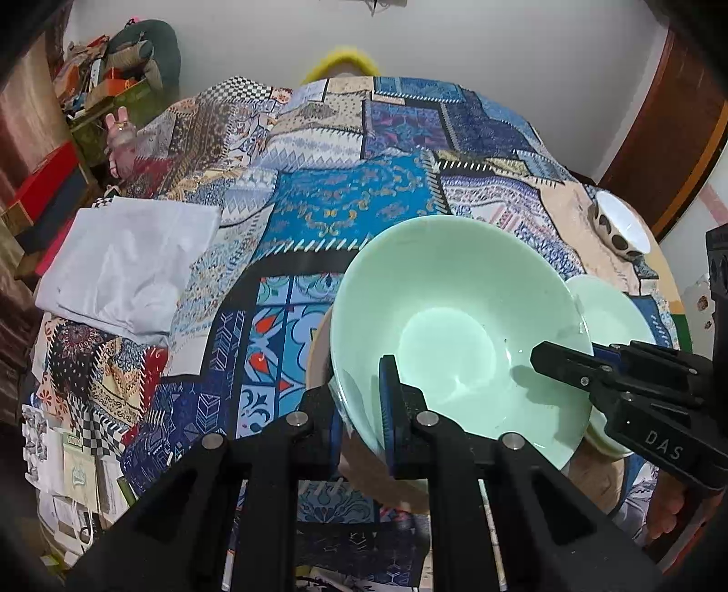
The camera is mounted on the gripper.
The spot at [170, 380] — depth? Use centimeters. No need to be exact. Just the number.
19
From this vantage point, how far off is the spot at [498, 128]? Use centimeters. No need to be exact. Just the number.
55
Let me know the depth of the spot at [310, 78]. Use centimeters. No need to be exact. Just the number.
109
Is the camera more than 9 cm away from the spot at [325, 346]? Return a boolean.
true
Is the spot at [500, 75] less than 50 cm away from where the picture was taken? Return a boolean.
false
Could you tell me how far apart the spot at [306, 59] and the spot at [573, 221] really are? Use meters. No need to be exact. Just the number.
1.39
